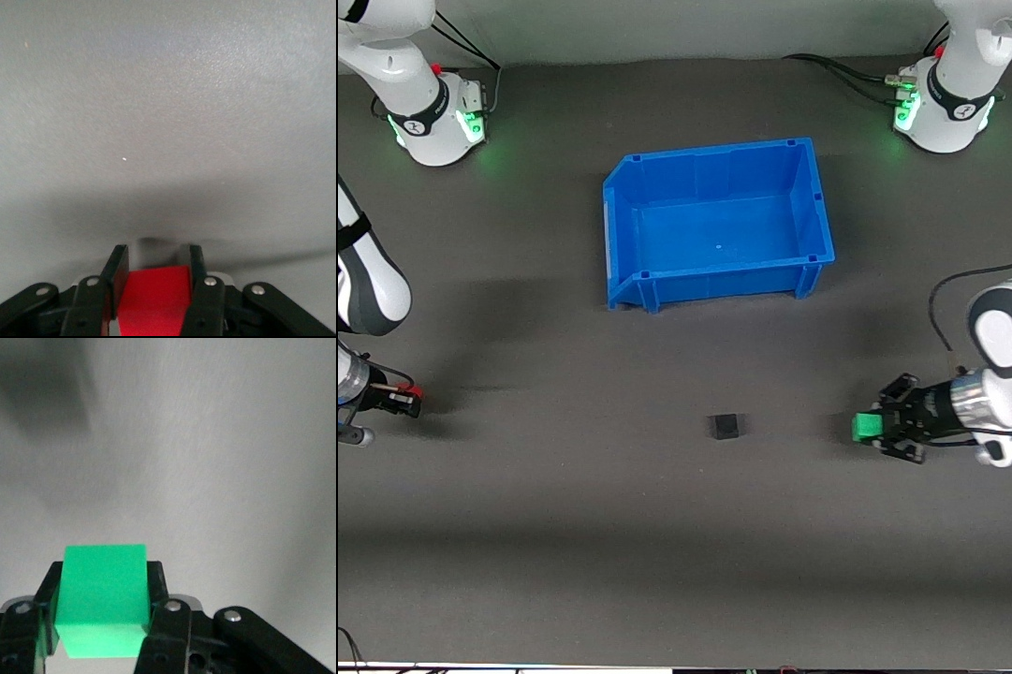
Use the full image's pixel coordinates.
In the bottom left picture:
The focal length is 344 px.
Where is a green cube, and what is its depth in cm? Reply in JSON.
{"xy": [104, 600], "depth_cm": 12.9}
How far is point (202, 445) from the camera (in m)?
0.209
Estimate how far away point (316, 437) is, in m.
0.215
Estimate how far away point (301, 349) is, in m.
0.172
